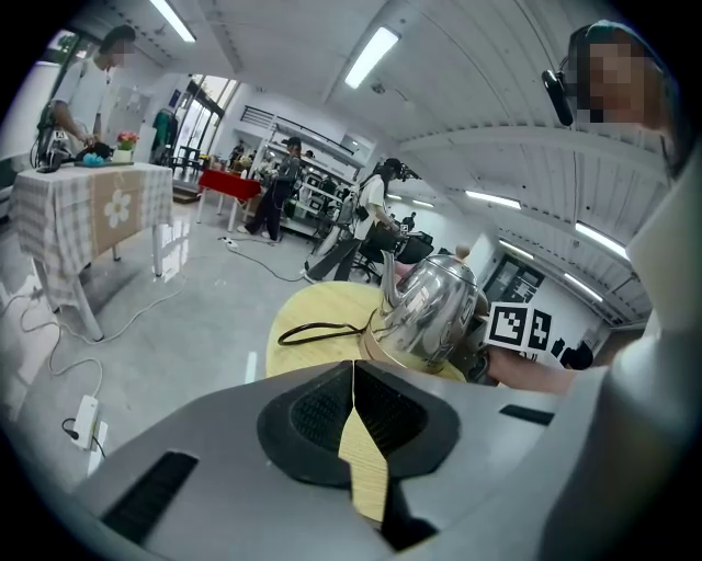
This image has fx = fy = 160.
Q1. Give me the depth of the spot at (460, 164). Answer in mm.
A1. about 2591 millimetres

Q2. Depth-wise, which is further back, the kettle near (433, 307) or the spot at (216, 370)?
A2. the spot at (216, 370)

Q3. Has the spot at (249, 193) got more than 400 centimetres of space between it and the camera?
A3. no

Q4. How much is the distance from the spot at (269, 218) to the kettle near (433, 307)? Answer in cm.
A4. about 267.6 centimetres

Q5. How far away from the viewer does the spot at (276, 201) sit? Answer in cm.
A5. about 219.9 centimetres

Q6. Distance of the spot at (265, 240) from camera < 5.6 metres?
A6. yes

